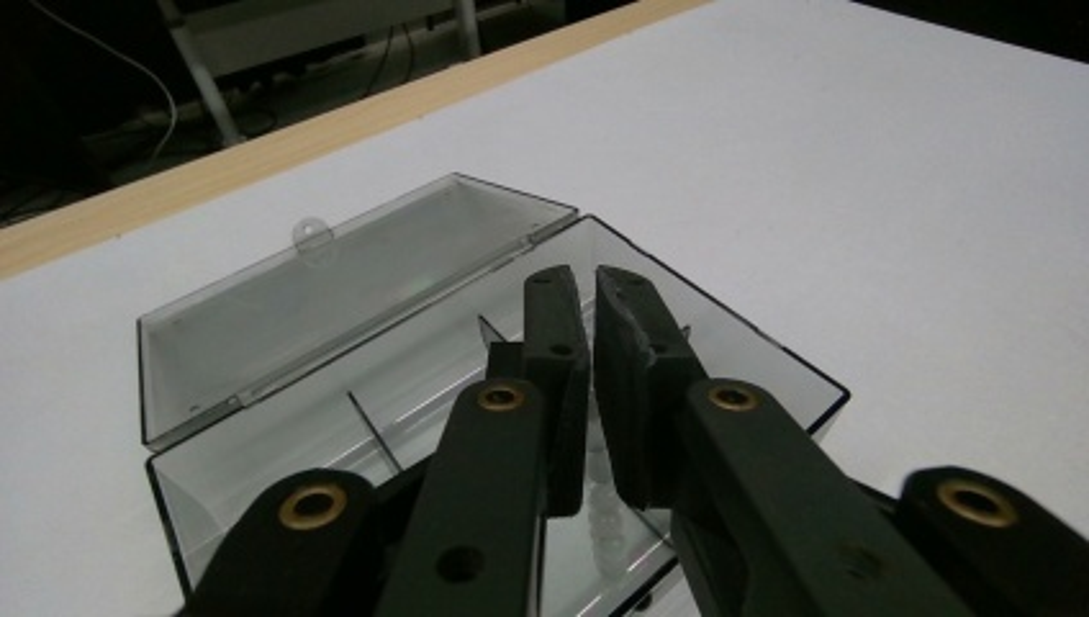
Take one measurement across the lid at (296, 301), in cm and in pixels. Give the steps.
True size ≈ 18.8 cm
Endpoints: (141, 390), (496, 188)
Size in pixels = √((496 − 141)² + (390 − 188)²) = 408 px
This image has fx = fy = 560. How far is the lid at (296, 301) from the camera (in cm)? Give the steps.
Distance from the camera = focal length × true size ÷ size in pixels = 560 × 18.8 ÷ 408 = 25.8 cm
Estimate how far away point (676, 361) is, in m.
0.08
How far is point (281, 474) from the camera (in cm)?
20.8
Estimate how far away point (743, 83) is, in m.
0.40
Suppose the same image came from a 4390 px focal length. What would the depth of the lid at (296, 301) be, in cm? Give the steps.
Distance from the camera = focal length × true size ÷ size in pixels = 4390 × 18.8 ÷ 408 = 202.3 cm
